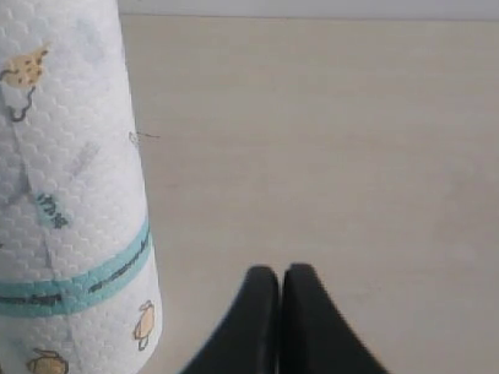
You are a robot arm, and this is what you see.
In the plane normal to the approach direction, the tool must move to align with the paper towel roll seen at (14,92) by 89 mm to the left and 19 mm up.
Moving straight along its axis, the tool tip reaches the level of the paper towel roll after 95 mm.
